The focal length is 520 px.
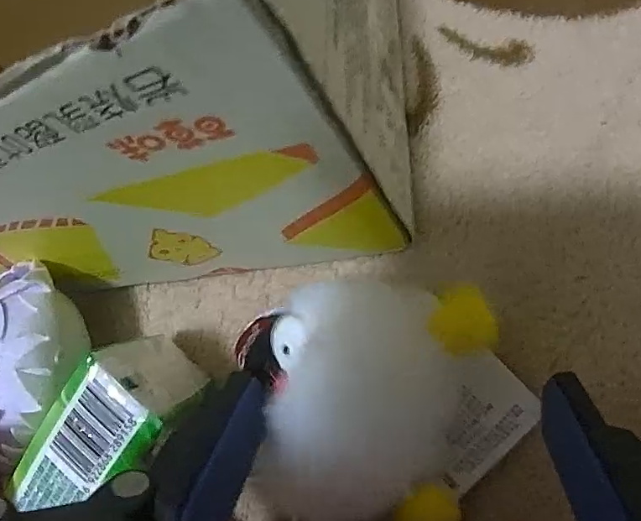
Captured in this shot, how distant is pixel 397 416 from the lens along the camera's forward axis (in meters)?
0.11

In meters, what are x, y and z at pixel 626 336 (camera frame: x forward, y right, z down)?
(0.122, 0.082, 0.021)

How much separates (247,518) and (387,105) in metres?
0.13

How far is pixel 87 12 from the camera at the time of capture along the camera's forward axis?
23.1 centimetres

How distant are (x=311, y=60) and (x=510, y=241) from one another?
9.0cm

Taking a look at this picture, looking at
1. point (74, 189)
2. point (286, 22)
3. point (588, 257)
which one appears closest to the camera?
point (286, 22)

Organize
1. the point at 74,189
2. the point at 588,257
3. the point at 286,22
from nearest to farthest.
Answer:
1. the point at 286,22
2. the point at 74,189
3. the point at 588,257

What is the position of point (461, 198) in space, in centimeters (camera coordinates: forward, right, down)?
(15.3, 4.3, -1.9)

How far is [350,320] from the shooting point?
0.12m

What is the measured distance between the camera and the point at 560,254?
0.14 metres

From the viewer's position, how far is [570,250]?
0.14 meters

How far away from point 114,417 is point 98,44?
8.6 cm

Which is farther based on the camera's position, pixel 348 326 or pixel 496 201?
pixel 496 201

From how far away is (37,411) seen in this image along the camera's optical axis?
133 millimetres

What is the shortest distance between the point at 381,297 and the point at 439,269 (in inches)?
1.35

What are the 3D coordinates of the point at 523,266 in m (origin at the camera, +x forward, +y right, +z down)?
(0.139, 0.058, 0.002)

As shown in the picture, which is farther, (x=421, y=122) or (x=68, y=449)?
(x=421, y=122)

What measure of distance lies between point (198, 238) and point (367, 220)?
0.05m

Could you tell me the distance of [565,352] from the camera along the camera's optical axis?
127 millimetres

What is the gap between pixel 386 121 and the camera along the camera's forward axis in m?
0.13

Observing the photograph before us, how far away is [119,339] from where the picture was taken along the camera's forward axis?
0.621 ft

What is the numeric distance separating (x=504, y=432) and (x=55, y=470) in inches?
4.72

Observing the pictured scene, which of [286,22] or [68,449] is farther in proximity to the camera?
[68,449]
